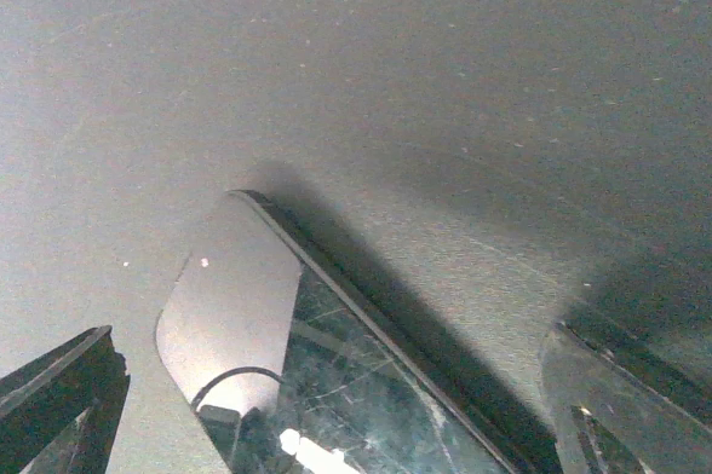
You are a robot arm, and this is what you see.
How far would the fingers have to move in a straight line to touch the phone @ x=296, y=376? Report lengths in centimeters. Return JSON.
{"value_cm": 3.6}
